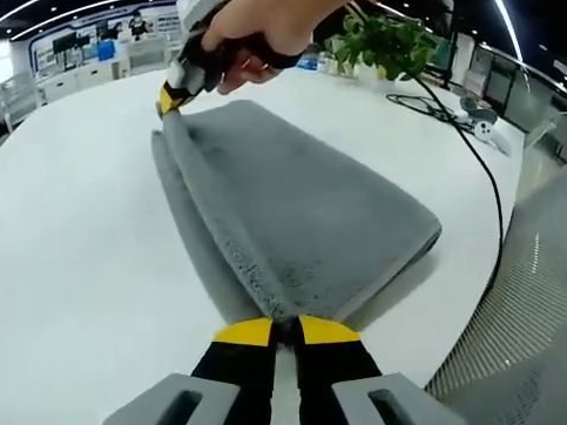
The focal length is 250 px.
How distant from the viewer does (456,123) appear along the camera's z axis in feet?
1.83

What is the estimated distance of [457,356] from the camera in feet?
0.40

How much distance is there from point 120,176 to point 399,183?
33.8 cm

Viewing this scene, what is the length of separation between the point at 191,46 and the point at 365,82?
0.82 m

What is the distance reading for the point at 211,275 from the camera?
16.3cm

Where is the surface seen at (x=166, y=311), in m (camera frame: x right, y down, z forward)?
(-0.076, 0.064, 0.139)

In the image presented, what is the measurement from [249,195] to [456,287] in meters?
0.20

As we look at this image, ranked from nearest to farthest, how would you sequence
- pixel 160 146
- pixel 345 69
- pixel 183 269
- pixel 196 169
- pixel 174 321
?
1. pixel 174 321
2. pixel 183 269
3. pixel 196 169
4. pixel 160 146
5. pixel 345 69

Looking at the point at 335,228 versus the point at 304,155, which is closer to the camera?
the point at 335,228

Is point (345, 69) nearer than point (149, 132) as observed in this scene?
No

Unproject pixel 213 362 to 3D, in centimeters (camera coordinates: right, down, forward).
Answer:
(-2.5, 5.1, 7.1)

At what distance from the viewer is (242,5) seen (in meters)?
0.15

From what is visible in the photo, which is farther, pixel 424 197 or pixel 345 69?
pixel 345 69

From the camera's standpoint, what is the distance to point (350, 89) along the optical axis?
26.91 inches

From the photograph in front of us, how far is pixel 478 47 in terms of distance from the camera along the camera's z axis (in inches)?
146.10

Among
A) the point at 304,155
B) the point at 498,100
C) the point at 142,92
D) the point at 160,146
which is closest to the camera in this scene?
the point at 304,155

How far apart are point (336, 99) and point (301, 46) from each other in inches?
16.29

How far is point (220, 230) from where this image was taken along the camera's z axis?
151mm

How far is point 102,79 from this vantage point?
175.8 cm

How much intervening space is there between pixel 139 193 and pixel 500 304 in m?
0.37

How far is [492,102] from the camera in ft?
13.53

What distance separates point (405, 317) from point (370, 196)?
3.98 inches

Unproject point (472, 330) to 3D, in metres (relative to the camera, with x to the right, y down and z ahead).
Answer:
(0.147, 0.096, 0.137)
